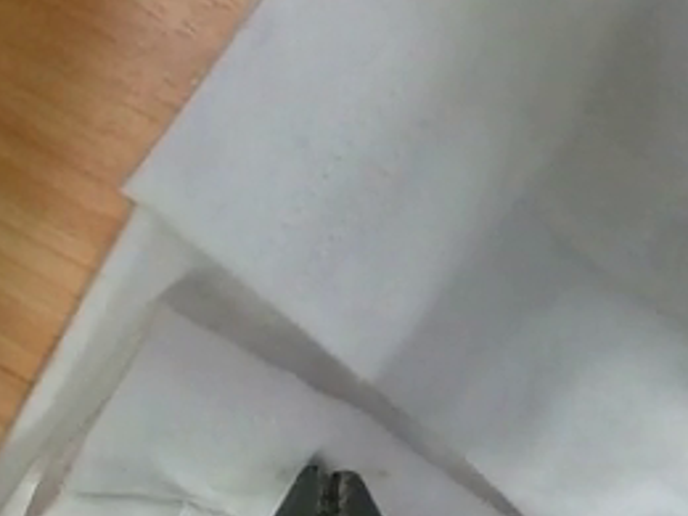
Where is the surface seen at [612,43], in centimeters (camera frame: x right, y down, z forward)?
(3.3, -2.6, 13.0)

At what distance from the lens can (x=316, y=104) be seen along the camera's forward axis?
0.139 metres

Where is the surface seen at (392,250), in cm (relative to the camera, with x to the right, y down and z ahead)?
(0.7, -0.1, 14.5)

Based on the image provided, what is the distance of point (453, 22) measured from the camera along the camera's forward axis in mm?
133

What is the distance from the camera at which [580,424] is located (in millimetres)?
149

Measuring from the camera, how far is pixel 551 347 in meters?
0.146

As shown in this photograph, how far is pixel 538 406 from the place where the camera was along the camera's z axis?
0.491ft

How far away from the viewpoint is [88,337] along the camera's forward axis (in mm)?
159

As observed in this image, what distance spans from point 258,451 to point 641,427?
0.186ft

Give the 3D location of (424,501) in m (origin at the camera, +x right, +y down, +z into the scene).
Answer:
(0.012, 0.038, 0.157)

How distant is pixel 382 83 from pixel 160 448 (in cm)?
6.4

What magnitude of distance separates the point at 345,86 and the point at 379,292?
0.029 meters

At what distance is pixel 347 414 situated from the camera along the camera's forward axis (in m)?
0.155

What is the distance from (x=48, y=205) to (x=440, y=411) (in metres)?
0.066

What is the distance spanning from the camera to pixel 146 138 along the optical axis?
14.8cm

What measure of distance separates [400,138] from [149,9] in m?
0.038

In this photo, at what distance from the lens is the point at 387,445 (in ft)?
0.511

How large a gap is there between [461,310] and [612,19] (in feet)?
0.143
